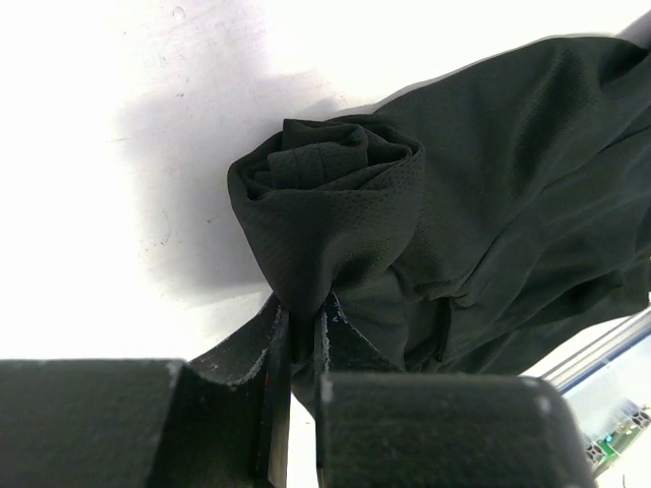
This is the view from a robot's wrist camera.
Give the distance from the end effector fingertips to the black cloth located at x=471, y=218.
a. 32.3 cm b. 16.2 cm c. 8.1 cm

c

